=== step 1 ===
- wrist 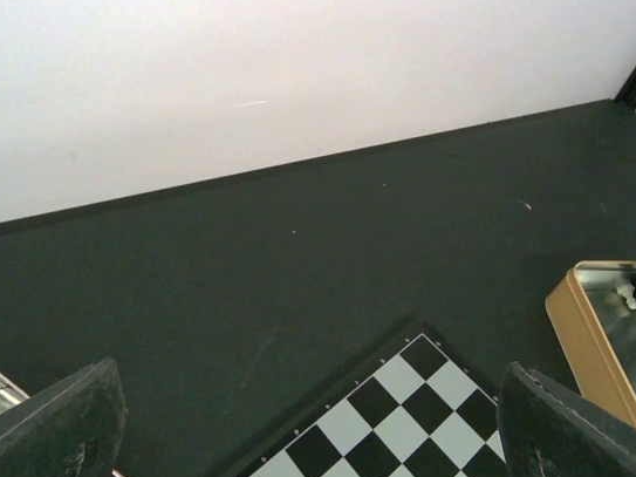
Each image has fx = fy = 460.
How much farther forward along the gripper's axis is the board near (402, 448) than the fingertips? 173 millimeters.
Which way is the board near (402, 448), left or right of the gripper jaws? Right.
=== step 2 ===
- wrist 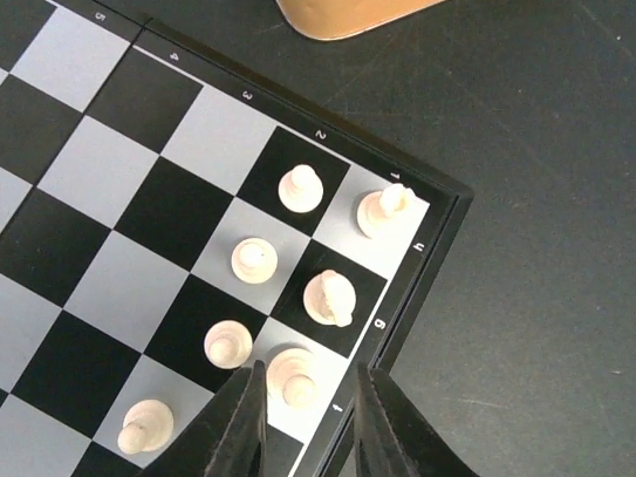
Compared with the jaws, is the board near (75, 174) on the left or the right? Left.
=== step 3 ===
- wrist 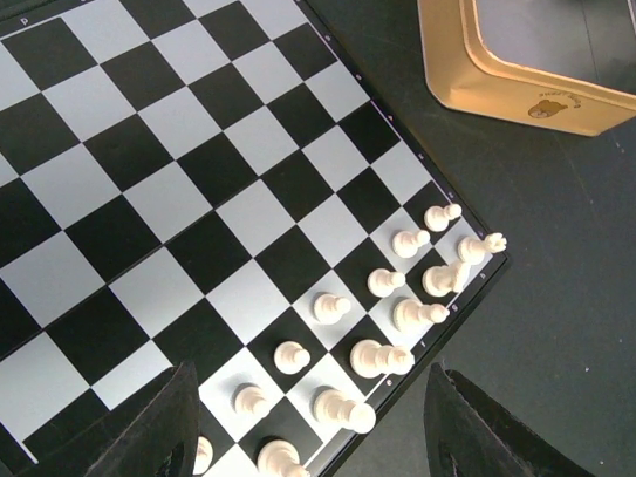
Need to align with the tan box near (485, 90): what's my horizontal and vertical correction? 114 millimeters right; 25 millimeters up.
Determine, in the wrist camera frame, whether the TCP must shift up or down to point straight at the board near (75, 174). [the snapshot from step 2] Up.
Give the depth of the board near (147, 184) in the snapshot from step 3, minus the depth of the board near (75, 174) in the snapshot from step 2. 64 millimeters.
